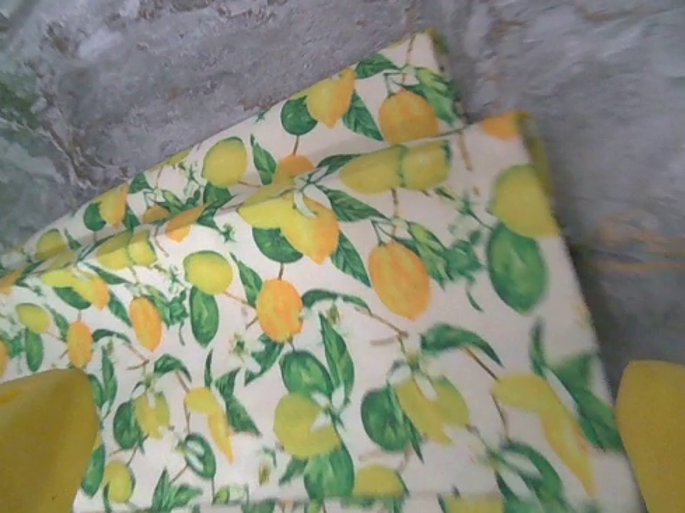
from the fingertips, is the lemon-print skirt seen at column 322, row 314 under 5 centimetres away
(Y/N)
N
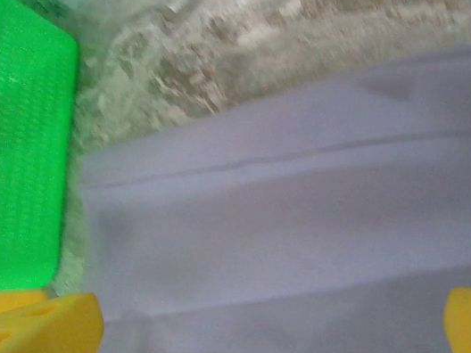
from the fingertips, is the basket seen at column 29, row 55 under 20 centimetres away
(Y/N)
N
